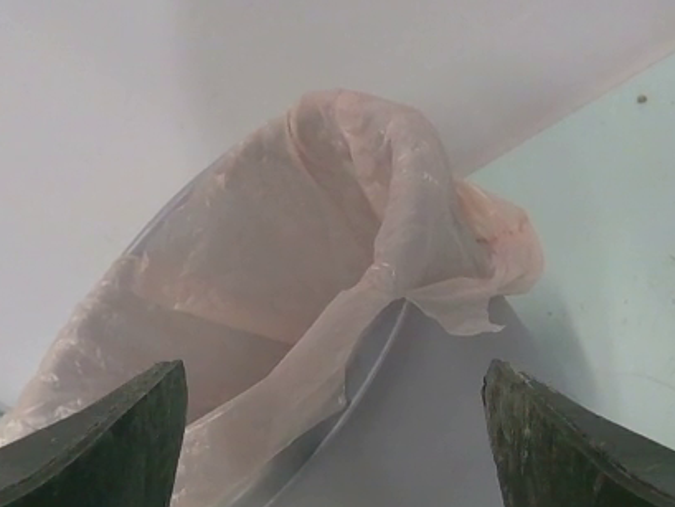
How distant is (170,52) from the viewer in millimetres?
625

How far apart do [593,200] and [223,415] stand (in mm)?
448

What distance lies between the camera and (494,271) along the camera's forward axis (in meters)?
0.247

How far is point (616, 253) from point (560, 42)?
229 millimetres

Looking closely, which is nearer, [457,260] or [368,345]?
[368,345]

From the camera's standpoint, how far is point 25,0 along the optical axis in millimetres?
596

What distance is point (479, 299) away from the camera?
0.734 feet

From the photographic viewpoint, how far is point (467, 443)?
24.0cm

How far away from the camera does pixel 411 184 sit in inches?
8.64

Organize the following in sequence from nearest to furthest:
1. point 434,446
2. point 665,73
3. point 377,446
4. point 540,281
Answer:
point 377,446 < point 434,446 < point 540,281 < point 665,73

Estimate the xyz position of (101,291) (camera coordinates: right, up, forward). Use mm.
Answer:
(-138, -22, 377)

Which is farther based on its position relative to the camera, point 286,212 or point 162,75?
point 162,75

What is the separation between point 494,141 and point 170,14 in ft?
1.114

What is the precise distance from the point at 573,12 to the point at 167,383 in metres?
0.582

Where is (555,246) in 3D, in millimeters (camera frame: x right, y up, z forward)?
(183, 5, 545)

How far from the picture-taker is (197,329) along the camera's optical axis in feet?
1.278

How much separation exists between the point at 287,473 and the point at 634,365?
12.62 inches

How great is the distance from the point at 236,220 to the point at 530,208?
0.322 m

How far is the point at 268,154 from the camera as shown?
0.363 m

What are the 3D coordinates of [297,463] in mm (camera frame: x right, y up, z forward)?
(-12, -62, 188)

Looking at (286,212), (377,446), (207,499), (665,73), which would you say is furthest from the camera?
(665,73)

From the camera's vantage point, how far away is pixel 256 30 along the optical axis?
24.08 inches
